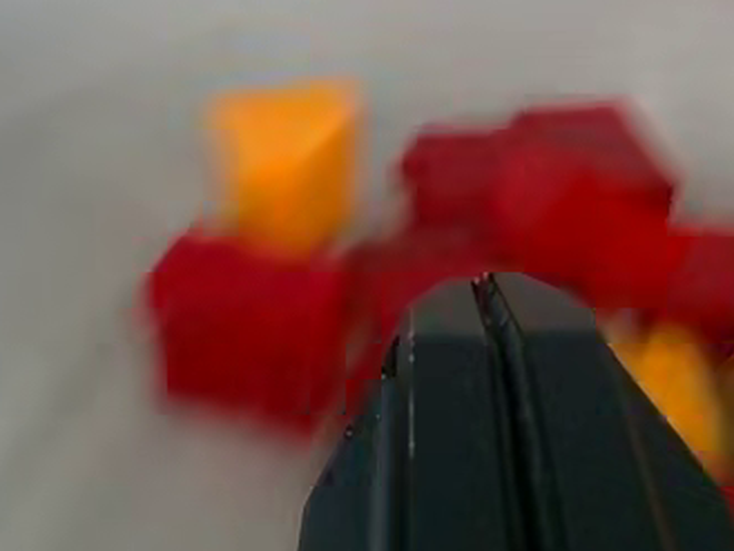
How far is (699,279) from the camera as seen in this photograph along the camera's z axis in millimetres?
164

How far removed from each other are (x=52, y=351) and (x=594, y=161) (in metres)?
0.118

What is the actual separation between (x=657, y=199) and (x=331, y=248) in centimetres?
7.2

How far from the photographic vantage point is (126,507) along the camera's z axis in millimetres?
153

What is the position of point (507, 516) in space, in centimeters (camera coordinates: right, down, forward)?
(1.0, 1.7, 6.2)

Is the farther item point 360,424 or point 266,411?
point 266,411

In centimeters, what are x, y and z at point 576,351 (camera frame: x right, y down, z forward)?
(1.7, 0.6, 7.1)

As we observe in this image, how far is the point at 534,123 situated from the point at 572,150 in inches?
0.51

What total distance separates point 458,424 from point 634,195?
126 mm

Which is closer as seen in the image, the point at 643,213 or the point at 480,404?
the point at 480,404

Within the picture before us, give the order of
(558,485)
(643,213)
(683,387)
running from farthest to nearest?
(643,213) → (683,387) → (558,485)

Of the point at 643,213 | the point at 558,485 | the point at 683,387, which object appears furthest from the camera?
the point at 643,213

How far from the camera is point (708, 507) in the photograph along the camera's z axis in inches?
2.42

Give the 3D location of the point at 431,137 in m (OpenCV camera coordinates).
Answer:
(0.015, -0.032, 0.201)

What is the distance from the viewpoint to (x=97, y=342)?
178mm

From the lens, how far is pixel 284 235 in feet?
0.580

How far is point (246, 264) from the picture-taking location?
0.153 meters

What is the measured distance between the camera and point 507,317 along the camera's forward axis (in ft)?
0.254

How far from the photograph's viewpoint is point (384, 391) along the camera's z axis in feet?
0.240

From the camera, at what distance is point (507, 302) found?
80mm
